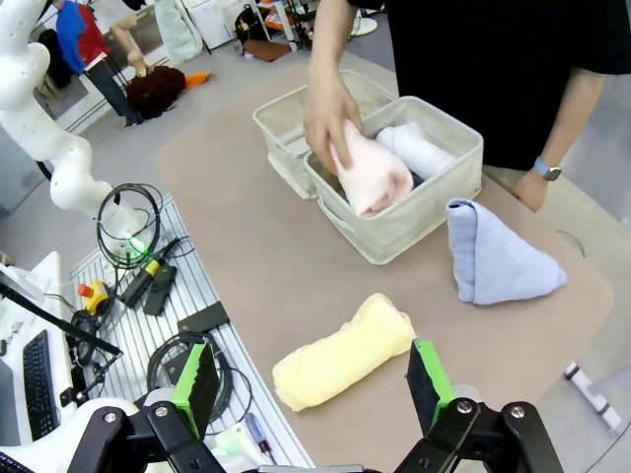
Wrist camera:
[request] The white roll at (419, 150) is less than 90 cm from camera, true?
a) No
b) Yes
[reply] b
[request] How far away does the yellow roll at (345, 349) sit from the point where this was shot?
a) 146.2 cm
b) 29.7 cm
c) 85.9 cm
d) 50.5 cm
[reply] d
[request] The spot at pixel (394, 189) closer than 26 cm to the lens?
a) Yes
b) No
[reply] b
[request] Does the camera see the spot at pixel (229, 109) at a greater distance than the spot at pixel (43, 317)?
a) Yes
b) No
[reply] a
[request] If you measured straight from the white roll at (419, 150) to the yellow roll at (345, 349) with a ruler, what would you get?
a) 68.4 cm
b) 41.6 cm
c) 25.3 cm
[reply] b
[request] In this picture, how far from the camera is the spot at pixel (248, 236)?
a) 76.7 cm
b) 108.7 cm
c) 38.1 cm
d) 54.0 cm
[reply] a
